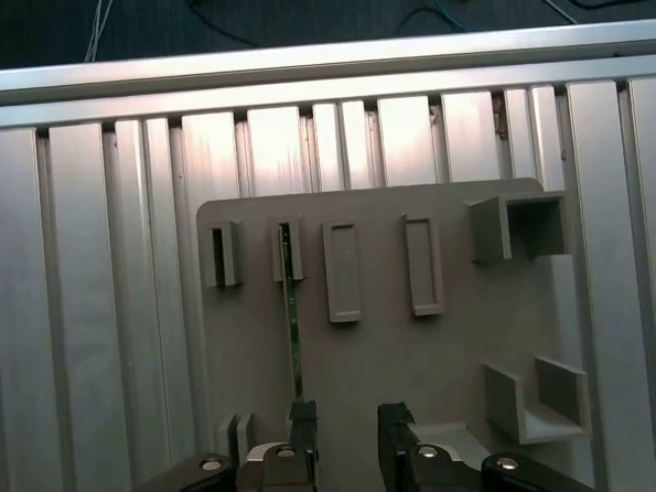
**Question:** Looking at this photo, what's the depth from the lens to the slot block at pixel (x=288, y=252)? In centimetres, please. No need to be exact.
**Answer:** The depth is 24 cm.

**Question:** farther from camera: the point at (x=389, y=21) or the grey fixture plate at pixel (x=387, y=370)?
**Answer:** The point at (x=389, y=21) sits farther back.

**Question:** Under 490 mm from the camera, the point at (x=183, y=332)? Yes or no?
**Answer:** yes

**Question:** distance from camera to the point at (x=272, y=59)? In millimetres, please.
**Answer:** I'd say 266 mm.

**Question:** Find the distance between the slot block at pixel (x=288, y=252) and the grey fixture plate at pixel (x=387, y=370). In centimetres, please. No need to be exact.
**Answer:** Estimated: 9 cm.

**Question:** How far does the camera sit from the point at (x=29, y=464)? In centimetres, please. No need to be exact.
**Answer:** 25 cm, roughly.

